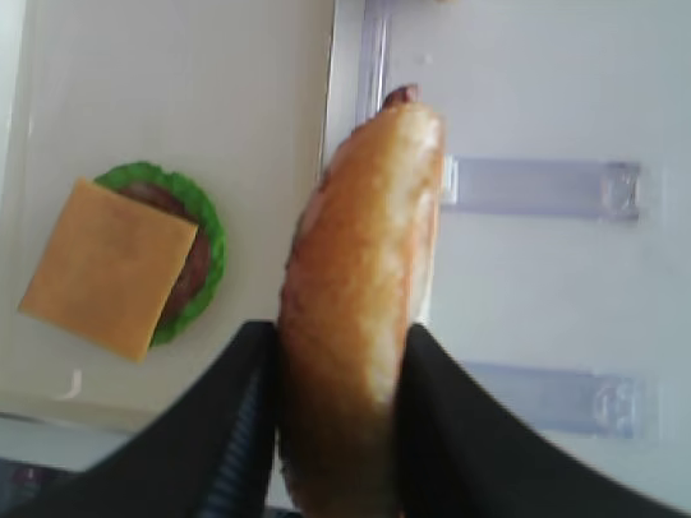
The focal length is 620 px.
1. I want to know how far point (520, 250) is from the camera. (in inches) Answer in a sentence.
The camera sees point (520, 250) at a depth of 14.5 in.
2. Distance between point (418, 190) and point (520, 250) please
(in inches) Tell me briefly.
Straight-line distance, point (418, 190) to point (520, 250): 11.1 in.
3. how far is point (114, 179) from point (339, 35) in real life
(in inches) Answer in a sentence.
distance from point (339, 35) to point (114, 179) is roughly 6.8 in
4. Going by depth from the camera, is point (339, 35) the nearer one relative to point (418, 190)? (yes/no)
No
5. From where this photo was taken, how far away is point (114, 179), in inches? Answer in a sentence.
Measured from the camera, point (114, 179) is 15.7 in away.
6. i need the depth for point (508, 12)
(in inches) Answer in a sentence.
The camera depth at point (508, 12) is 14.9 in.
